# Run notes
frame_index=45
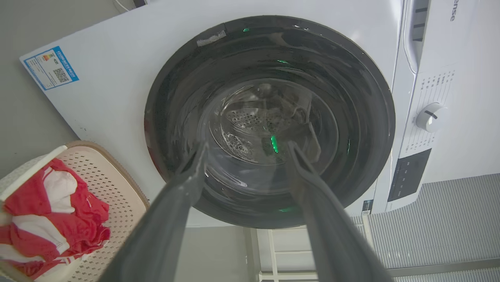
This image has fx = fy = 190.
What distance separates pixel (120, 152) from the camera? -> Roughly 19.1 inches.
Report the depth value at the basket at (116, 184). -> Roughly 18.5 inches.
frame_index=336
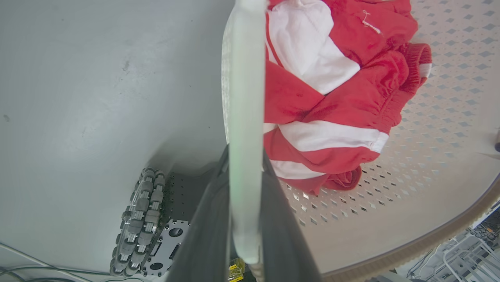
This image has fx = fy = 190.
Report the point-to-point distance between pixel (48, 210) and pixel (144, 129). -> Roughly 12.5 inches.
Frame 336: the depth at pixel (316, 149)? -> Roughly 8.4 inches.
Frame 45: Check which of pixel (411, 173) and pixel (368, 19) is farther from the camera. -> Pixel (411, 173).
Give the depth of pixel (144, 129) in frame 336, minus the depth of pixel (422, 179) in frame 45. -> -2.9 inches.
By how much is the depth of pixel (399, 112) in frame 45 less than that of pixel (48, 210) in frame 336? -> 2.5 inches.
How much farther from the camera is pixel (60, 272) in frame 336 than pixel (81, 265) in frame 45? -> 4.1 inches.
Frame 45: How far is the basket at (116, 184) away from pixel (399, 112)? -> Roughly 25.8 inches.
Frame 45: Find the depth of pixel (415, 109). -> Roughly 14.5 inches.
